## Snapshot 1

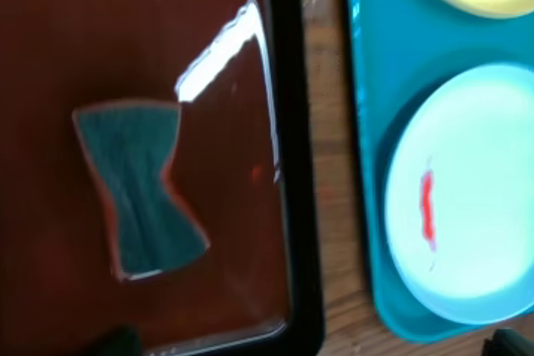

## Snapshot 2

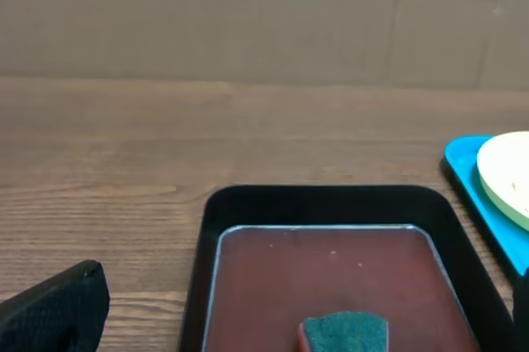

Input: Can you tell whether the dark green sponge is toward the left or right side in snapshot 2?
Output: right
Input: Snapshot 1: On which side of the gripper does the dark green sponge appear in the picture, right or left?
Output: left
